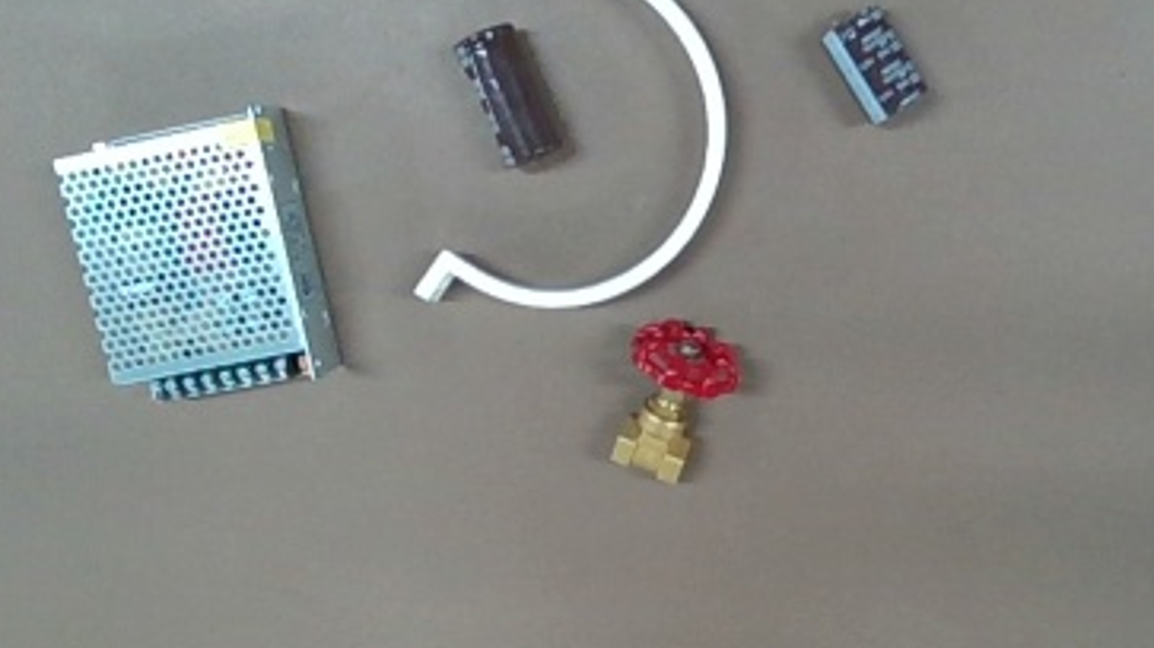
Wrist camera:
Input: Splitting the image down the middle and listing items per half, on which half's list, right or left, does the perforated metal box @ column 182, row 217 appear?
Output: left
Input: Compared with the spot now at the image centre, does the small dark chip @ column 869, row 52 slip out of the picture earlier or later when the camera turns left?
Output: earlier
